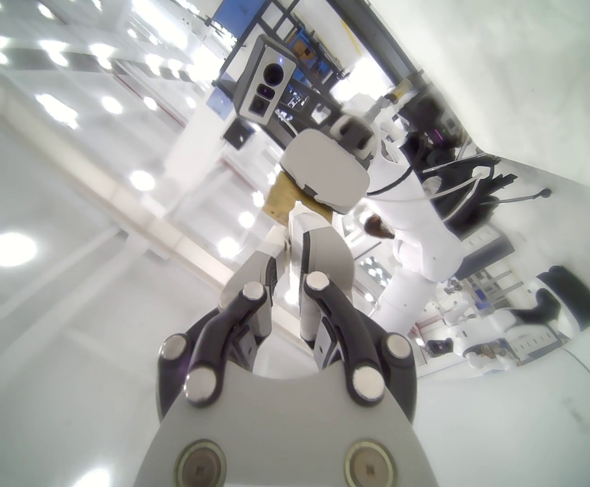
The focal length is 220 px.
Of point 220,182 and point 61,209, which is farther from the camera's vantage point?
point 220,182

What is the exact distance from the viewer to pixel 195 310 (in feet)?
11.217

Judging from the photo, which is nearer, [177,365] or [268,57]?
[177,365]

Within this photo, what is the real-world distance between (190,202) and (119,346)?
2.774 m

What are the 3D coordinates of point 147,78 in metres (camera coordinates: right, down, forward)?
(-2.899, -3.171, 4.273)

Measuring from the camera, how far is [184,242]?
3780 millimetres

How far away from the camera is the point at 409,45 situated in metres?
0.405

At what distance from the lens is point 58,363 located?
1892 mm

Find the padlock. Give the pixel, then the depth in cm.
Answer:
(283, 199), 13.9 cm

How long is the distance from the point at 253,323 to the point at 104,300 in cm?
334.9

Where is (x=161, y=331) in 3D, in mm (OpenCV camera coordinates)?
(-1689, 1272, 2832)

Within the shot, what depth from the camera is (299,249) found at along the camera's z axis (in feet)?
0.354

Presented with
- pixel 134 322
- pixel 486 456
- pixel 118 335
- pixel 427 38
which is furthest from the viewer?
pixel 134 322

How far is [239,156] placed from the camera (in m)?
5.115

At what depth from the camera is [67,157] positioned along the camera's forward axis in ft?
10.379

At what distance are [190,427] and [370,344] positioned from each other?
0.053m

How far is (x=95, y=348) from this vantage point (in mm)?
2205

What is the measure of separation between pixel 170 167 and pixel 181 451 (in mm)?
4915
